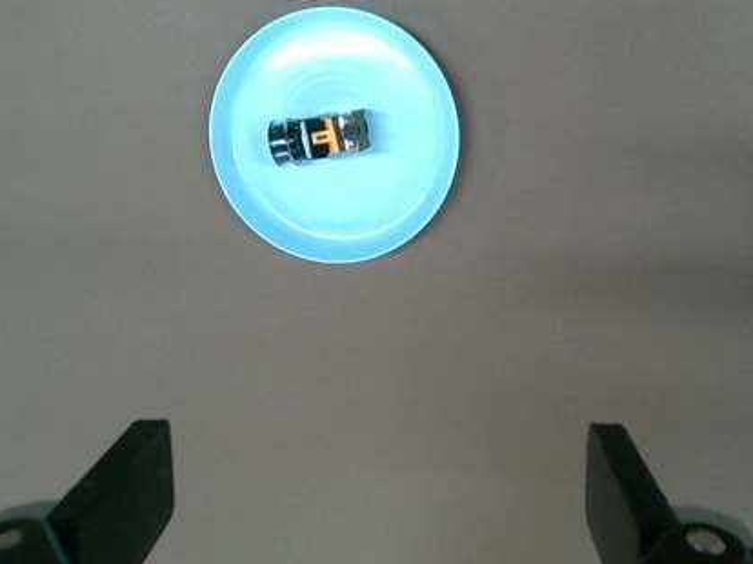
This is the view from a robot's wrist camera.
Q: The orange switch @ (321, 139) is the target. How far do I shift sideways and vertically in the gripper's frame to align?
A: 6.2cm to the left, then 7.2cm up
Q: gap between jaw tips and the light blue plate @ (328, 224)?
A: ~37.4cm
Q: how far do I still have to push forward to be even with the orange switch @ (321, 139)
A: ~33.5cm
